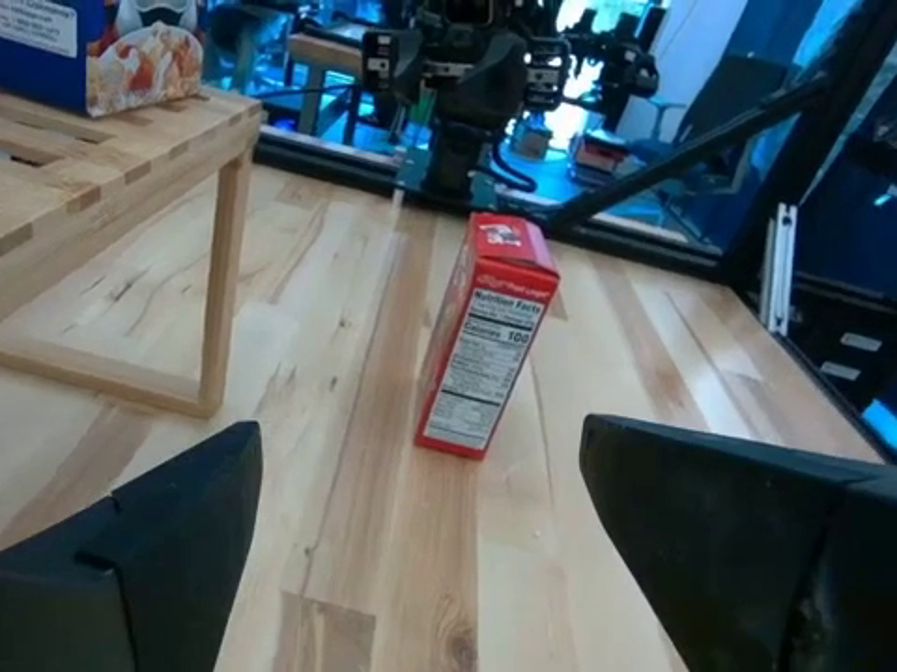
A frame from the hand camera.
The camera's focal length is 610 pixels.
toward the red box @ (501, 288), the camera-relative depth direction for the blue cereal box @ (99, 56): farther
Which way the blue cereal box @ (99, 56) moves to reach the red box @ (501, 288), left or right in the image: right.
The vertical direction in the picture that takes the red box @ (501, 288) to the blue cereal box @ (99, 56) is up.
